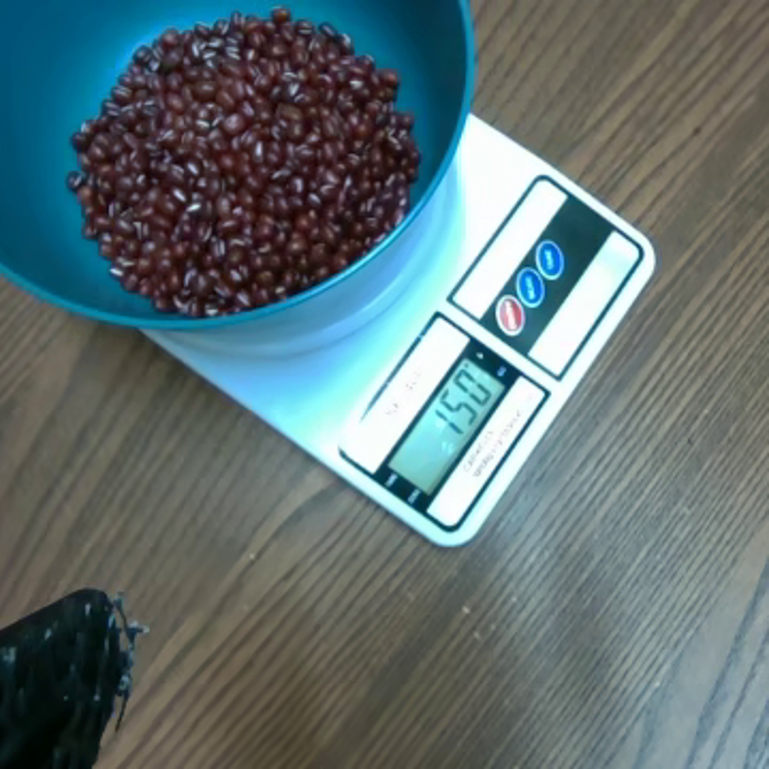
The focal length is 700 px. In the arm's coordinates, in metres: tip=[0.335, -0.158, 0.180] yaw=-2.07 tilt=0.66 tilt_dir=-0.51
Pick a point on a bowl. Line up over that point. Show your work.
Bowl: pixel (18, 63)
Where the gripper would land: (453, 566)
Error right in the picture ≈ -0.148 m
Error up in the picture ≈ 0.167 m
Picture right, in the arm's axes = (cos(yaw), sin(yaw)) = (cos(-2.07), sin(-2.07)) = (-0.479, -0.878)
Picture up, in the arm's axes = (-sin(yaw), cos(yaw)) = (0.878, -0.479)
Move = error right × picture right + error up × picture up = -0.148 × (-0.479, -0.878) + 0.167 × (0.878, -0.479) = (0.218, 0.050) m
Goal = tip + move = (0.335, -0.158) + (0.218, 0.050) = (0.553, -0.108) m
Length of the move = √(0.218² + 0.050²) = 0.224 m
Lined up before moving (within 0.02 m)? 0.224 ≥ 0.02, so no
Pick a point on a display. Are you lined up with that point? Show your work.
Display: pixel (441, 436)
Where the gripper would land: (453, 566)
Error right in the picture ≈ -0.005 m
Error up in the picture ≈ 0.049 m
Picture right, in the arm's axes = (cos(yaw), sin(yaw)) = (cos(-2.07), sin(-2.07)) = (-0.479, -0.878)
Picture up, in the arm's axes = (-sin(yaw), cos(yaw)) = (0.878, -0.479)
Move = error right × picture right + error up × picture up = -0.005 × (-0.479, -0.878) + 0.049 × (0.878, -0.479) = (0.045, -0.019) m
Goal = tip + move = (0.335, -0.158) + (0.045, -0.019) = (0.380, -0.177) m
Length of the move = √(0.045² + (-0.019)²) = 0.049 m
Lined up (within 0.02 m)? 0.049 ≥ 0.02, so no
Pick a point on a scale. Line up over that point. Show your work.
Scale: pixel (417, 372)
Where the gripper would land: (453, 566)
Error right in the picture ≈ -0.014 m
Error up in the picture ≈ 0.074 m
Picture right, in the arm's axes = (cos(yaw), sin(yaw)) = (cos(-2.07), sin(-2.07)) = (-0.479, -0.878)
Picture up, in the arm's axes = (-sin(yaw), cos(yaw)) = (0.878, -0.479)
Move = error right × picture right + error up × picture up = -0.014 × (-0.479, -0.878) + 0.074 × (0.878, -0.479) = (0.072, -0.023) m
Goal = tip + move = (0.335, -0.158) + (0.072, -0.023) = (0.407, -0.181) m
Length of the move = √(0.072² + (-0.023)²) = 0.076 m
Lined up before moving (within 0.02 m)? 0.076 ≥ 0.02, so no
